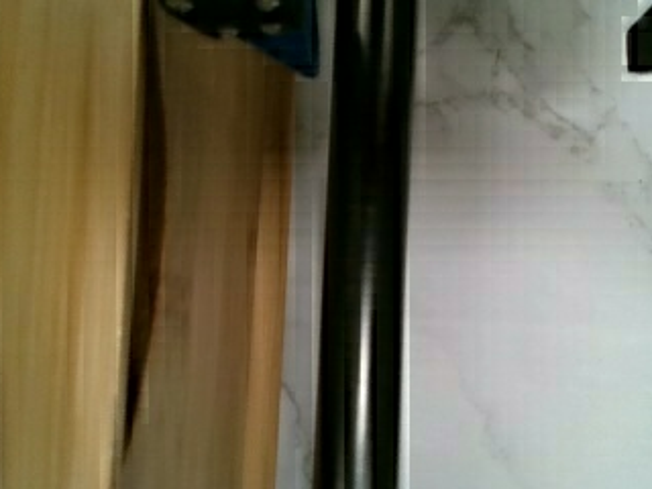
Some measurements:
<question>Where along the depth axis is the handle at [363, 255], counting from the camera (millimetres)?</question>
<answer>152</answer>
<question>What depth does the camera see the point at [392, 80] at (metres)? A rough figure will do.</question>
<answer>0.16</answer>
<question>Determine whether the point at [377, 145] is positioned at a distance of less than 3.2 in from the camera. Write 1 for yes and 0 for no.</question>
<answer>0</answer>
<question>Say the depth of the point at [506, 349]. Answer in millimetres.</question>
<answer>231</answer>
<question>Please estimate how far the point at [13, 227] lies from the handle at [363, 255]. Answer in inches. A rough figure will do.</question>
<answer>3</answer>
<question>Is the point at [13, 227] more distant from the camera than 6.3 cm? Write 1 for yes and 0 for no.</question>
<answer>1</answer>
